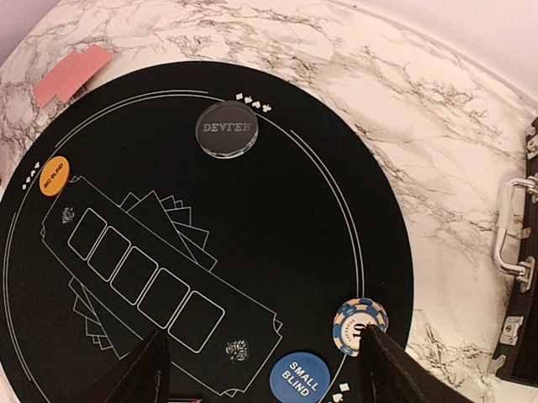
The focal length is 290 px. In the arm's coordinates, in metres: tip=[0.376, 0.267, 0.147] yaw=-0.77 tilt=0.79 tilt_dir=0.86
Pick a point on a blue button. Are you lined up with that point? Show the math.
Blue button: pixel (299, 379)
Going straight down, the gripper lands at: (274, 318)
Gap right in the image ~ 0.020 m
Gap up in the image ~ -0.052 m
Image right, in the arm's axes = (cos(yaw), sin(yaw)) = (cos(-0.77), sin(-0.77)) = (0.718, -0.696)
Image up, in the arm's axes = (-sin(yaw), cos(yaw)) = (0.696, 0.718)
Move = gap right * image right + gap up * image up = 0.020 * (0.718, -0.696) + (-0.052) * (0.696, 0.718) = (-0.022, -0.051) m
Goal = tip + move = (0.376, 0.267) + (-0.022, -0.051) = (0.354, 0.216) m
Length of the move = sqrt((-0.022)**2 + (-0.051)**2) = 0.056 m
Lined up (within 0.02 m)? 0.056 >= 0.02, so no
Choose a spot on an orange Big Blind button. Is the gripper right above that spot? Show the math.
Orange Big Blind button: pixel (55, 174)
Going straight down, the gripper lands at: (274, 318)
Gap right in the image ~ -0.249 m
Gap up in the image ~ 0.139 m
Image right, in the arm's axes = (cos(yaw), sin(yaw)) = (cos(-0.77), sin(-0.77)) = (0.718, -0.696)
Image up, in the arm's axes = (-sin(yaw), cos(yaw)) = (0.696, 0.718)
Move = gap right * image right + gap up * image up = -0.249 * (0.718, -0.696) + 0.139 * (0.696, 0.718) = (-0.082, 0.273) m
Goal = tip + move = (0.376, 0.267) + (-0.082, 0.273) = (0.294, 0.540) m
Length of the move = sqrt((-0.082)**2 + 0.273**2) = 0.285 m
Lined up (within 0.02 m)? 0.285 >= 0.02, so no
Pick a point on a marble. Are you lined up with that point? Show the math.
Marble: pixel (441, 126)
Going straight down, the gripper lands at: (274, 318)
Gap right in the image ~ 0.184 m
Gap up in the image ~ 0.177 m
Image right, in the arm's axes = (cos(yaw), sin(yaw)) = (cos(-0.77), sin(-0.77)) = (0.718, -0.696)
Image up, in the arm's axes = (-sin(yaw), cos(yaw)) = (0.696, 0.718)
Move = gap right * image right + gap up * image up = 0.184 * (0.718, -0.696) + 0.177 * (0.696, 0.718) = (0.255, -0.001) m
Goal = tip + move = (0.376, 0.267) + (0.255, -0.001) = (0.631, 0.266) m
Length of the move = sqrt(0.255**2 + (-0.001)**2) = 0.255 m
Lined up (within 0.02 m)? 0.255 >= 0.02, so no
